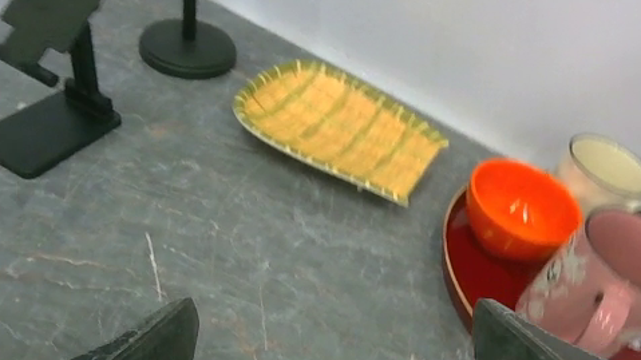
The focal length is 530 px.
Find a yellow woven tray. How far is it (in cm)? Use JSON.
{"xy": [309, 110], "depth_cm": 58.8}
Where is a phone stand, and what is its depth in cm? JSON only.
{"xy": [47, 11], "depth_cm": 41.3}
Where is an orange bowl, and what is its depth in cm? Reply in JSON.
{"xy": [523, 214], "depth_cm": 51.6}
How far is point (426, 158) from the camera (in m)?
0.554
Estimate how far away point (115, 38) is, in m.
0.610
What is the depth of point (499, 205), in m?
0.518
